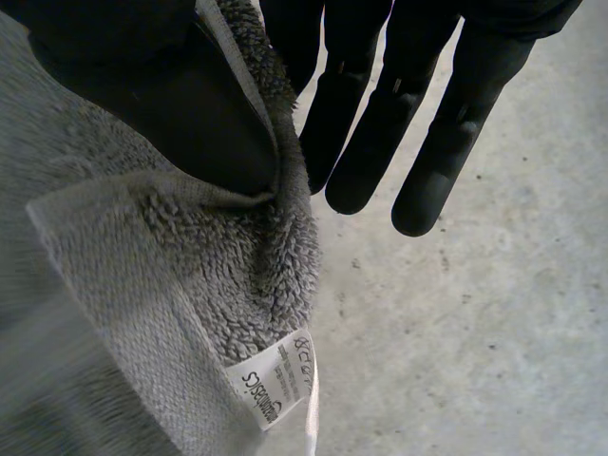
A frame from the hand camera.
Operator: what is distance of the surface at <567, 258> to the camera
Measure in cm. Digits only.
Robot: 75
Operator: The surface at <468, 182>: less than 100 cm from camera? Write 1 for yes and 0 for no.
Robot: 1
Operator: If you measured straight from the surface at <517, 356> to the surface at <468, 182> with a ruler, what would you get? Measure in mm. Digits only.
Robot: 327
